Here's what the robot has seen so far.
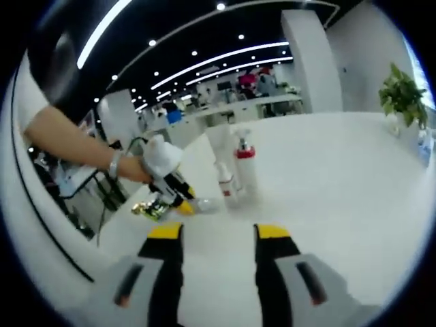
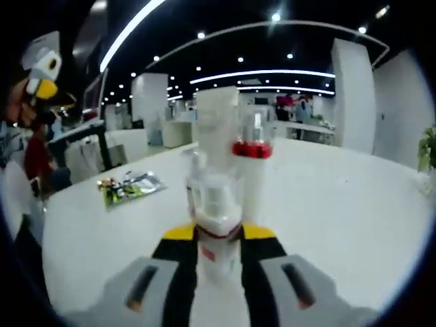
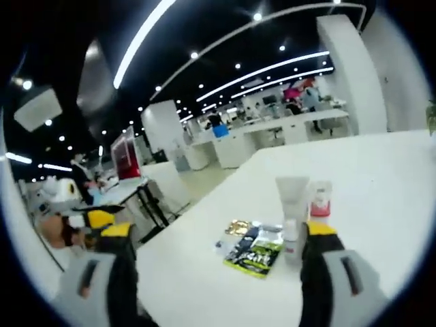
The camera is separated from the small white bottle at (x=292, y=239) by 19.2 centimeters.
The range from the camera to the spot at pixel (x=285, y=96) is 404.3 centimeters.
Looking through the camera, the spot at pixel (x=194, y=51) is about 243.2 centimeters away.
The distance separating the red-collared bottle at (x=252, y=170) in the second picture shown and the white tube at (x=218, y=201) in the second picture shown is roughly 5.7 centimeters.
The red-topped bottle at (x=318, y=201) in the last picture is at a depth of 17.9 centimeters.
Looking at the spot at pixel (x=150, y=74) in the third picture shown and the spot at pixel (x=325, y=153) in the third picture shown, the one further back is the spot at pixel (x=150, y=74) in the third picture shown.
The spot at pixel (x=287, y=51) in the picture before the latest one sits 260.2 centimeters from the camera.
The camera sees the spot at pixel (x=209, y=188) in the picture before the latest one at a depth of 8.2 centimeters.
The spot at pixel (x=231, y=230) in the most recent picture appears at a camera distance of 38.6 centimeters.
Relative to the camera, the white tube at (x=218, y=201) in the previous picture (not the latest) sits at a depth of 8.3 centimeters.
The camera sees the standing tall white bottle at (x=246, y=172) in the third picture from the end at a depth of 27.9 centimeters.
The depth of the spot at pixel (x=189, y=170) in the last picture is 418.1 centimeters.
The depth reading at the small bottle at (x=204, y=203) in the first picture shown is 34.4 centimeters.
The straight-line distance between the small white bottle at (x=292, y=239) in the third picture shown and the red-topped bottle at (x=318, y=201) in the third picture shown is 7.8 centimeters.
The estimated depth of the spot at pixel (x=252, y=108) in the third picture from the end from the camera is 218.0 centimeters.
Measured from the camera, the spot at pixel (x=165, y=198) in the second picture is 26.9 centimeters away.
